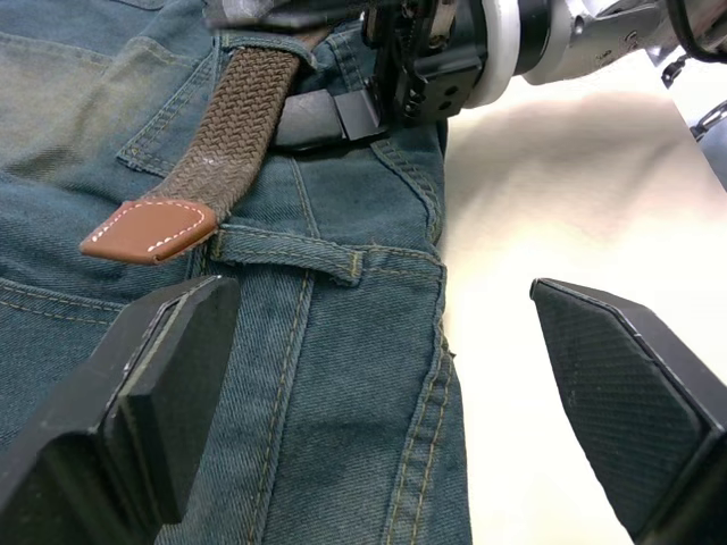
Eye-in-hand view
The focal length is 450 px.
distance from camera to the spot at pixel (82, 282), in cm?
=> Roughly 13.8 cm.
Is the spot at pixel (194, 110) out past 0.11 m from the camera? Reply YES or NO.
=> YES
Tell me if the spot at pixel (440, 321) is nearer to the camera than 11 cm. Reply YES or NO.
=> NO
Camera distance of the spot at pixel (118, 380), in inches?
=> Estimated at 2.3 in.
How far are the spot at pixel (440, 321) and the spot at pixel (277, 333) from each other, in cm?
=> They're about 5.7 cm apart.
